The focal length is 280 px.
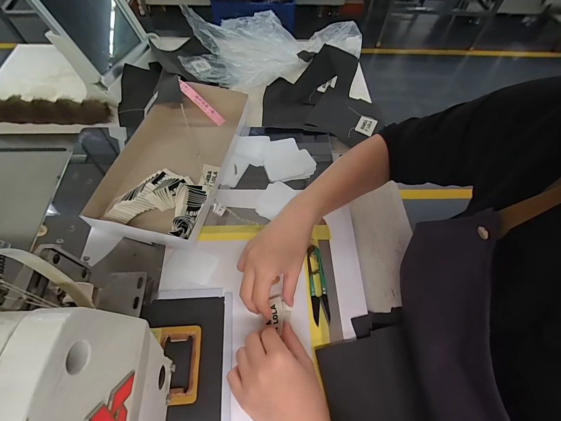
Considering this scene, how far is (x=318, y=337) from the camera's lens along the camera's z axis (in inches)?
14.00

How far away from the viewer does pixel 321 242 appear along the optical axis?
42.2 centimetres

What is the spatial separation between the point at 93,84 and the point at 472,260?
2.133ft

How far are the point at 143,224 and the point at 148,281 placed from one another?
0.291ft

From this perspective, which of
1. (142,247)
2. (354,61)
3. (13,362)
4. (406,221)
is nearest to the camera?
(13,362)

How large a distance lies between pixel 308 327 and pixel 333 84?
0.514 m

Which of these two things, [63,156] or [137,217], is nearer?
[137,217]

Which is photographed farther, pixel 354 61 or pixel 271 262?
pixel 354 61

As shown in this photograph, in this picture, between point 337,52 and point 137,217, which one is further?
point 337,52

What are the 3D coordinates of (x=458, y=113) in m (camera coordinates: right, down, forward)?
(0.192, -0.104, 0.303)

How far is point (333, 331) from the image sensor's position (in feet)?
1.181

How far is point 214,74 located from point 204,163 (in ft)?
0.697

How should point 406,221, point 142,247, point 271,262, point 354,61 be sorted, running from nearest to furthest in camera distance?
point 271,262, point 142,247, point 406,221, point 354,61

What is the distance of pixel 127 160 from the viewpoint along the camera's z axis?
443 mm

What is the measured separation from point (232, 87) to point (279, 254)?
38.8 cm

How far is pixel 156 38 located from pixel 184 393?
2.266 feet

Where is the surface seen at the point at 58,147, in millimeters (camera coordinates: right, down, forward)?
(-393, -111, 497)

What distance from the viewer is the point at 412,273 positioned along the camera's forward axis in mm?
342

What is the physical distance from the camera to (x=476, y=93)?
2235 millimetres

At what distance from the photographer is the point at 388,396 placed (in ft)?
1.160

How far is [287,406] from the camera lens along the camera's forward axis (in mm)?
258

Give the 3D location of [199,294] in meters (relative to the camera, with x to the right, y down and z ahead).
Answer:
(-0.108, 0.112, 0.374)

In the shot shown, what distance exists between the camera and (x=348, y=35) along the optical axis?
635 millimetres
